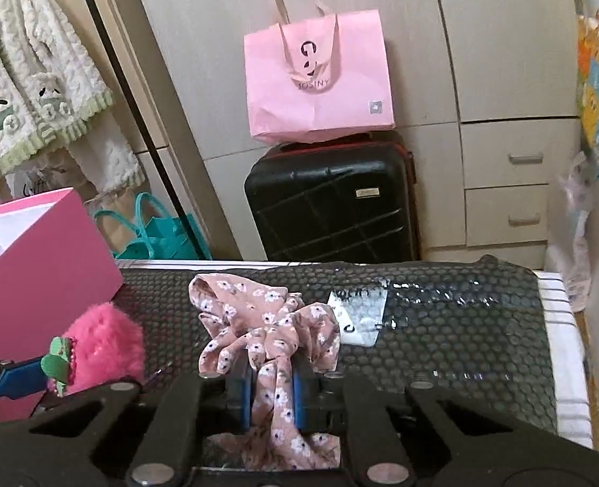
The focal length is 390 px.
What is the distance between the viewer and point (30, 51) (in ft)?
2.802

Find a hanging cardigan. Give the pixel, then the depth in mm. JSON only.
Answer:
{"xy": [4, 81], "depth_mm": 781}

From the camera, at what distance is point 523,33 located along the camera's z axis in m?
0.720

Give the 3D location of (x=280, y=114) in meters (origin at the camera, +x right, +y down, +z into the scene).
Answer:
(-0.038, -0.278, 0.830)

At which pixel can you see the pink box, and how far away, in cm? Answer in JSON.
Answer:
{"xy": [9, 284], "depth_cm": 23.9}

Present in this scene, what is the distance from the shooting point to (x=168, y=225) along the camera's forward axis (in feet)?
3.898

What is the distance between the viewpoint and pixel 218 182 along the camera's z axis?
44.60 inches

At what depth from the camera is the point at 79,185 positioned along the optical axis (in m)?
1.342

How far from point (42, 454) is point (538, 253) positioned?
4.140 ft

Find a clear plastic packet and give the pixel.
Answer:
(361, 316)

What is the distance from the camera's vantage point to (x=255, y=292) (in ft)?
0.544

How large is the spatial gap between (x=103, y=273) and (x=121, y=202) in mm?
969

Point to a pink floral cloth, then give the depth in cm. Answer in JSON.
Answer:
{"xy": [262, 327], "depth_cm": 15.1}

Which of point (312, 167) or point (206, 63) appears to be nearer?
point (312, 167)

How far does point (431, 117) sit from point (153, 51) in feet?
2.845

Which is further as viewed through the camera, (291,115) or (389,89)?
(291,115)

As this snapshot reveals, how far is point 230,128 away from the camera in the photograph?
3.359ft

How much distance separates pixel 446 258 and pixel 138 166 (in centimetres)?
104.7

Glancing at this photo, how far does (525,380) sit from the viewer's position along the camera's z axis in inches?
7.47

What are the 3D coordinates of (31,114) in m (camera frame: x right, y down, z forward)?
(-0.716, -0.367, 0.863)

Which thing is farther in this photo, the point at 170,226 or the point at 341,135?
the point at 170,226

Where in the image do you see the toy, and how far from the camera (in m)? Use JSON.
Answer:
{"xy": [105, 343], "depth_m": 0.165}
